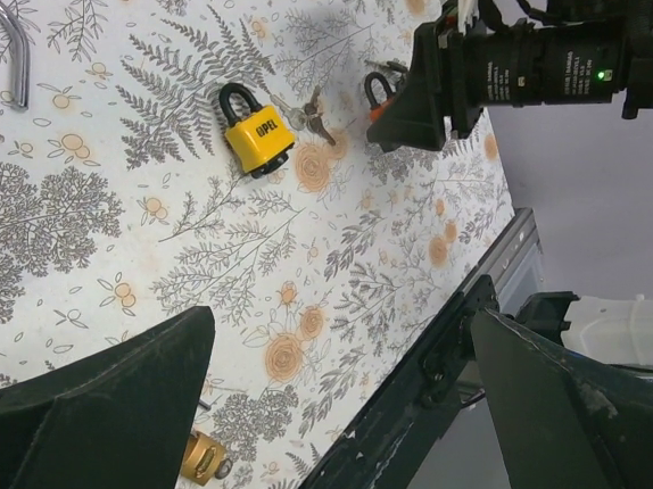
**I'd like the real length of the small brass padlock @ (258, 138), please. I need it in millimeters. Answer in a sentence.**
It measures roughly 71mm.

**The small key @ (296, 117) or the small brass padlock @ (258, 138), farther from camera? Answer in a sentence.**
The small key is the more distant one.

